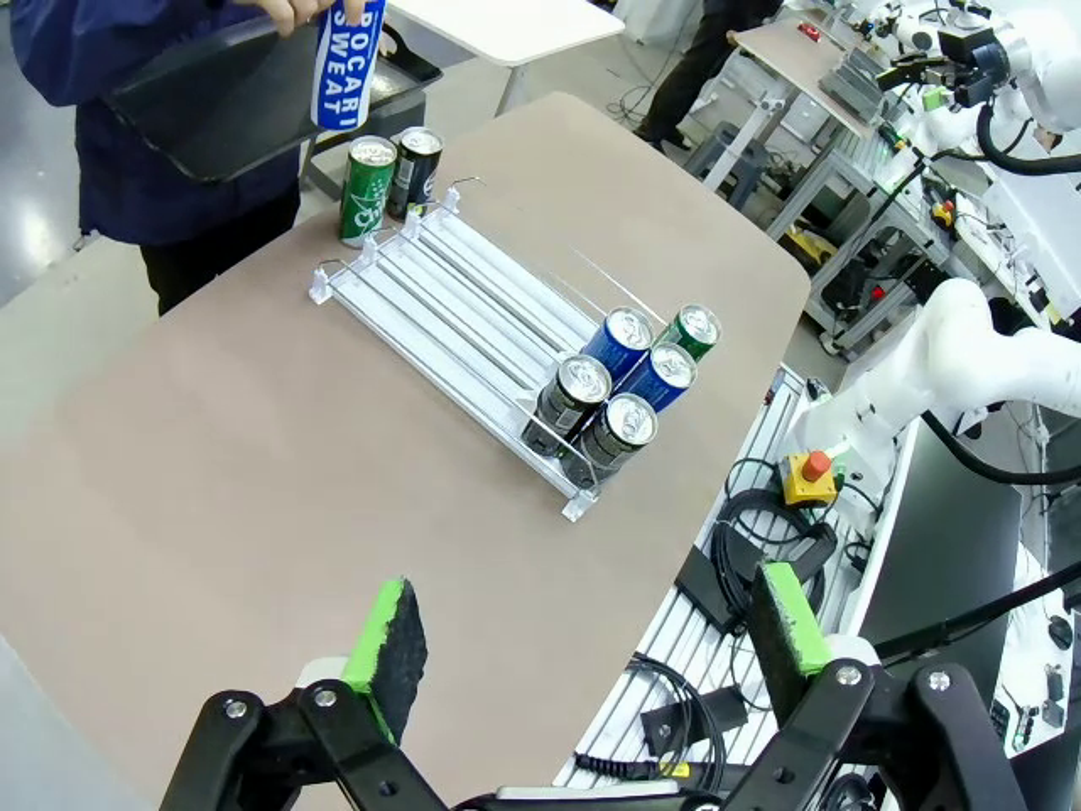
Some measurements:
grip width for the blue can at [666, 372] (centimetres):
6.2
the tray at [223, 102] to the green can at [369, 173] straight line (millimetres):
205
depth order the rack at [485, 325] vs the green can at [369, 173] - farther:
rack
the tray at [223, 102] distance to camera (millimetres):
567
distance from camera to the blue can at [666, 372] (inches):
22.5
